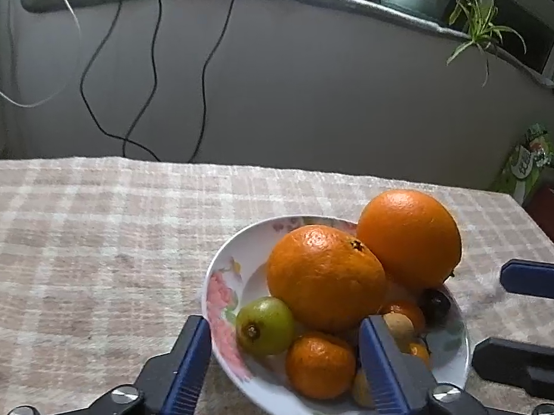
- Planning a pinch grasp on the green fruit near 264,324: how wide is it in millimetres?
- Approx. 32 mm
- Find the depth of the floral bowl. [millimetres]
- Approx. 228 mm
- Work out how far the dark fruit near 433,302 is from the green fruit near 264,324. [millimetres]
- Approx. 116 mm
